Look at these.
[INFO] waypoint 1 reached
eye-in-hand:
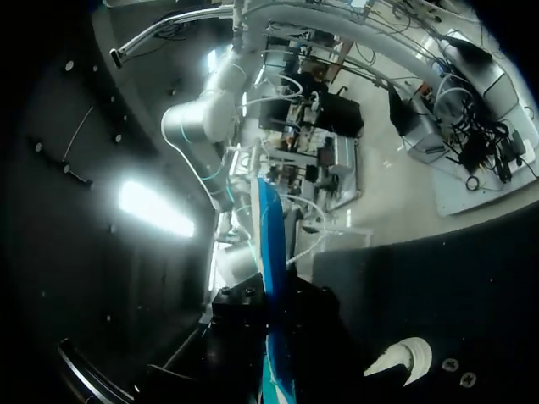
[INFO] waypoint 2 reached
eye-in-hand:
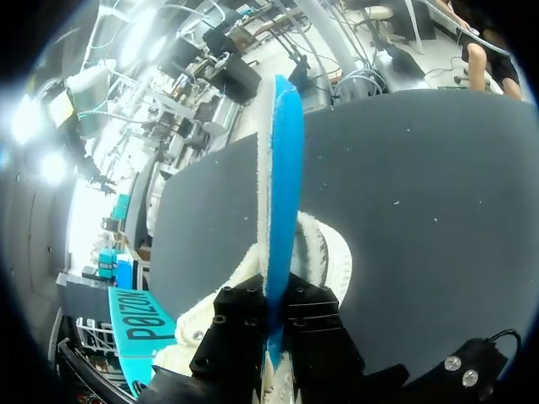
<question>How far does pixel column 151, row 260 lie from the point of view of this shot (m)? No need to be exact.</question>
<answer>0.5 m</answer>
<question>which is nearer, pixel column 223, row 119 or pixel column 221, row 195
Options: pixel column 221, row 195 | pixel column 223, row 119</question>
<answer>pixel column 221, row 195</answer>
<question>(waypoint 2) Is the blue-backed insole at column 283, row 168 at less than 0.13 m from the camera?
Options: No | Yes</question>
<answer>Yes</answer>
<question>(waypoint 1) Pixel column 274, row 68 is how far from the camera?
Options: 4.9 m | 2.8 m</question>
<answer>4.9 m</answer>
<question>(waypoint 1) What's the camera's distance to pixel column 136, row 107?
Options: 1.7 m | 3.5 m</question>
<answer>1.7 m</answer>
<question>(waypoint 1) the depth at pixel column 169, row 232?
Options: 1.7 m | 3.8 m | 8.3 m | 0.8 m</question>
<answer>3.8 m</answer>
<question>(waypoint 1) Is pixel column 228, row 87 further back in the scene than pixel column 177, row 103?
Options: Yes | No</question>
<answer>No</answer>
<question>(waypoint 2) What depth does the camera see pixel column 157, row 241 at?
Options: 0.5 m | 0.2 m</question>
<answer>0.5 m</answer>
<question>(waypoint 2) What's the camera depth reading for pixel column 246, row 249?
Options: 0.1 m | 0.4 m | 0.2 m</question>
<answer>0.2 m</answer>
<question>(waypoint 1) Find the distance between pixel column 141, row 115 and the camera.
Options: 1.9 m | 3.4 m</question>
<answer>1.9 m</answer>
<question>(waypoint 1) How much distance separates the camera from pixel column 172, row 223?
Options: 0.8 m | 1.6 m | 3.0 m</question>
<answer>3.0 m</answer>
